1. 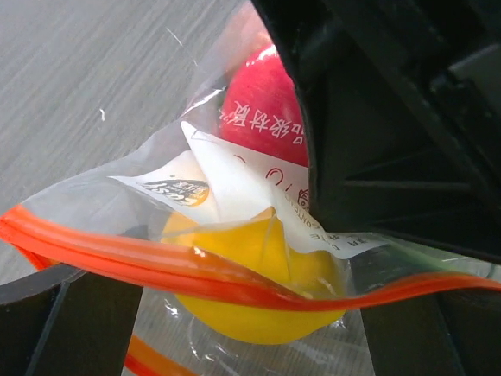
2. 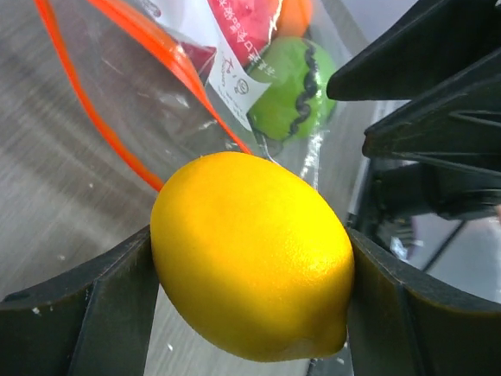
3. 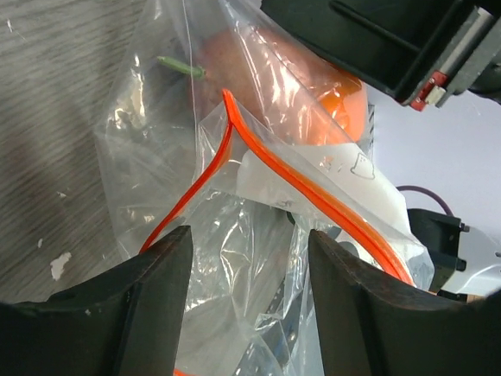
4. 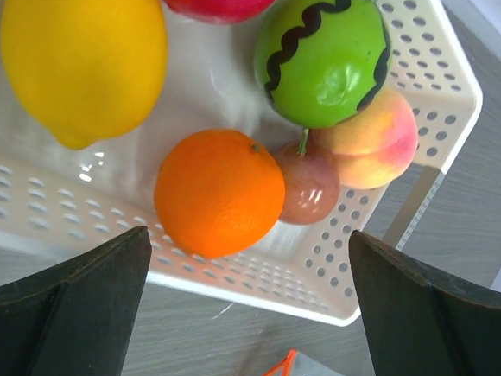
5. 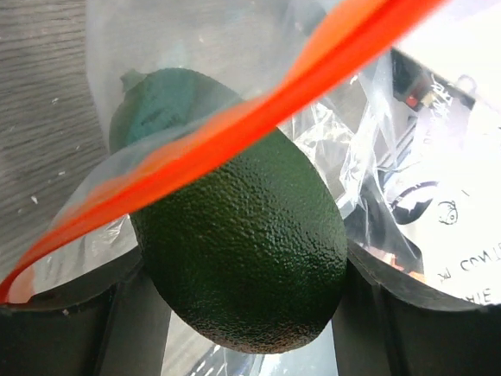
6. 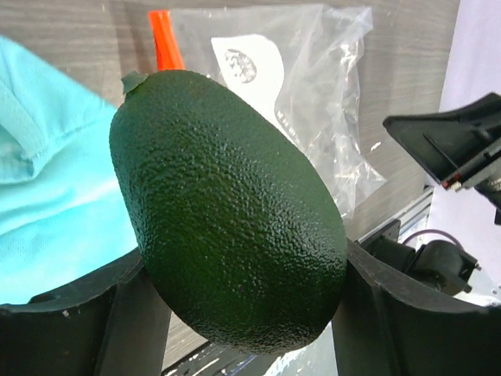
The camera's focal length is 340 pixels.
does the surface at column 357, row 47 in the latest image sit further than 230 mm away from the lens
yes

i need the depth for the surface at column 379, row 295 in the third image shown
The camera is 76 mm from the surface at column 379, row 295 in the third image shown.

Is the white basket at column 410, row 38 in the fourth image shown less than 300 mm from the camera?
yes

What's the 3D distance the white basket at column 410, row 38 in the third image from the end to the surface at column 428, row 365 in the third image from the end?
My estimate is 219 mm.

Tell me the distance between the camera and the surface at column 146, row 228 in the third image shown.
Close to 165 mm.

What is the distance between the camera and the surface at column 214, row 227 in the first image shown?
Looks like 112 mm.

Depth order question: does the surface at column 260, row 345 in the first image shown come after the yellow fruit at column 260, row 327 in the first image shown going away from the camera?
yes

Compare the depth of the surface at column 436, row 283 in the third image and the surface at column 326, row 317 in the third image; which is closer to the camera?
It's the surface at column 326, row 317 in the third image.

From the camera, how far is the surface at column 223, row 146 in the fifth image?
Close to 87 mm.

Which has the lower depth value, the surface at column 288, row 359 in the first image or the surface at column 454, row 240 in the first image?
It's the surface at column 454, row 240 in the first image.

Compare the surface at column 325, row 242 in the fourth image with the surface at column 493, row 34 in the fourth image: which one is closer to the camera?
Going with the surface at column 325, row 242 in the fourth image.

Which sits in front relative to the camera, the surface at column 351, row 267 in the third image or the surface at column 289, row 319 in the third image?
The surface at column 351, row 267 in the third image is closer to the camera.

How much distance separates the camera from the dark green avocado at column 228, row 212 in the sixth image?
Its depth is about 83 mm.

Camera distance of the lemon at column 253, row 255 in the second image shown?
Close to 98 mm.

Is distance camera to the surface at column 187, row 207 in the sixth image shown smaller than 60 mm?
no

